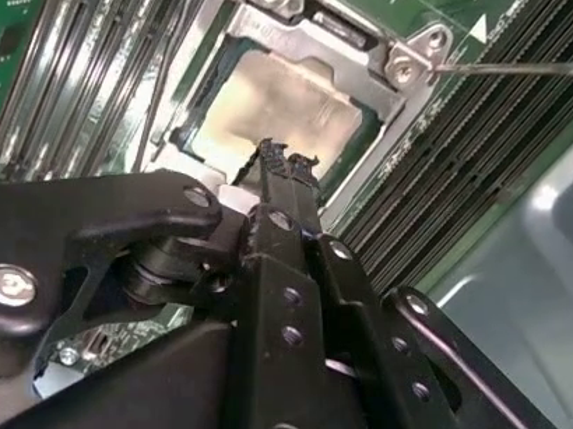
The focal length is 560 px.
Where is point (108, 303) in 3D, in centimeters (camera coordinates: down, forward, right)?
(1.7, 10.0, -3.3)

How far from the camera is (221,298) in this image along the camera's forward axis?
0.11 meters

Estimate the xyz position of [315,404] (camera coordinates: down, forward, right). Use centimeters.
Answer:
(2.5, 7.2, 0.4)

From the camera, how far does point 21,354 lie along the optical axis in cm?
6.5

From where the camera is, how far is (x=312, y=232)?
13.4cm

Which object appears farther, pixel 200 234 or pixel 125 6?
pixel 125 6

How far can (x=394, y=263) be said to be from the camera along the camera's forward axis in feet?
0.70

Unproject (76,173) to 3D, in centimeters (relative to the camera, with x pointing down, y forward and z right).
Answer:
(-1.4, 18.1, -7.1)

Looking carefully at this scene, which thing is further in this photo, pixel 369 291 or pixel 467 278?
pixel 467 278

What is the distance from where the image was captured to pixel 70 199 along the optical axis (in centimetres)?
8.9

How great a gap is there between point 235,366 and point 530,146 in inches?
5.92

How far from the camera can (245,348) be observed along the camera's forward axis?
7.7 cm

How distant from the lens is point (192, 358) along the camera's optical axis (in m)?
0.08

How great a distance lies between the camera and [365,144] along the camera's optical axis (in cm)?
18.1

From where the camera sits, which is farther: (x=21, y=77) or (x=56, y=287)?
(x=21, y=77)

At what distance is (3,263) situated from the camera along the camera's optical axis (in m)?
0.07

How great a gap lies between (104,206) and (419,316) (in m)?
0.07

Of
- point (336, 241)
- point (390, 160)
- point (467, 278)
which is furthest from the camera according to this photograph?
point (467, 278)

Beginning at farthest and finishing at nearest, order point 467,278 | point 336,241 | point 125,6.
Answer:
point 467,278
point 125,6
point 336,241

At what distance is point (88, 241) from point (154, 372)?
0.03 m

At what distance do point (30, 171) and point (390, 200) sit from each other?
0.12m

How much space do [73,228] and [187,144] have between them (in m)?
0.10

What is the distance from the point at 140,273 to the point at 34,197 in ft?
0.09
